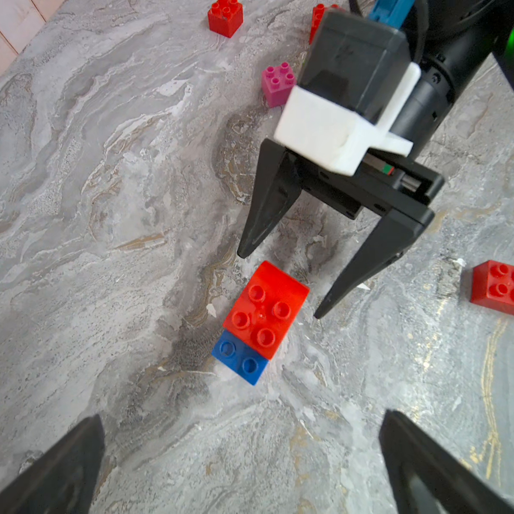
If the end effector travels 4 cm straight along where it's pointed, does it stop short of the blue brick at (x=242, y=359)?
Yes.
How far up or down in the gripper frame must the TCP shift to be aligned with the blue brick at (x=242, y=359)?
3.2 cm down.
